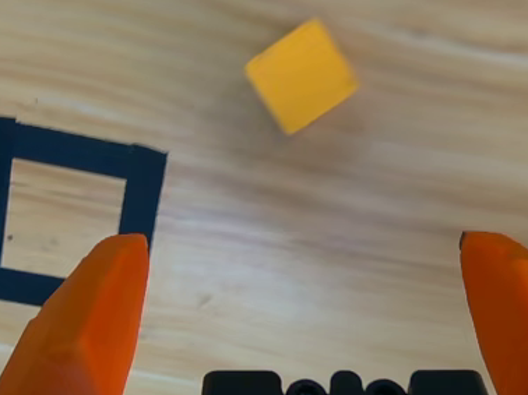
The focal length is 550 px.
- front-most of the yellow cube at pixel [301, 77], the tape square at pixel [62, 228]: yellow cube
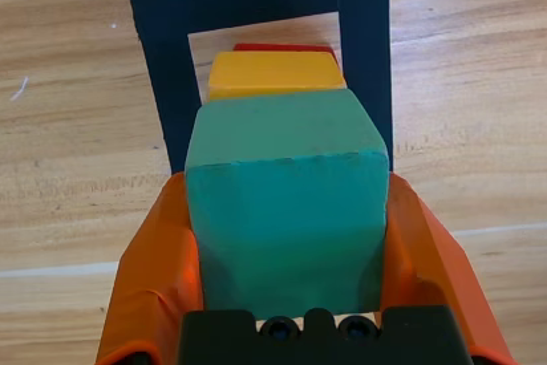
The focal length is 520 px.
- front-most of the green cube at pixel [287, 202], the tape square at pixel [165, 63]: green cube
